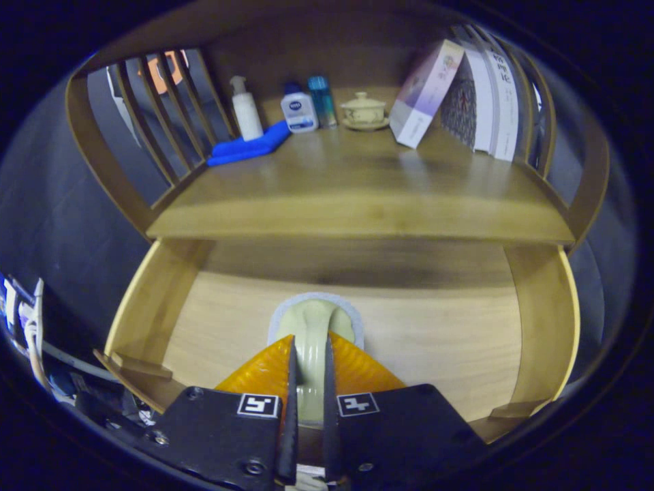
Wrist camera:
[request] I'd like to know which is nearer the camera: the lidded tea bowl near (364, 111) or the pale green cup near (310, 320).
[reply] the pale green cup
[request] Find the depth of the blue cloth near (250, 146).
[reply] 13.0 inches
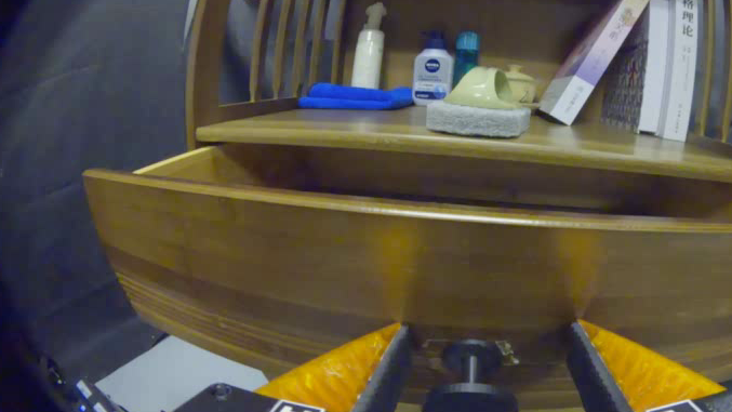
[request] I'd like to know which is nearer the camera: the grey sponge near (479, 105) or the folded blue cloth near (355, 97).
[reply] the grey sponge
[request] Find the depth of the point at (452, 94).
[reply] 9.5 inches
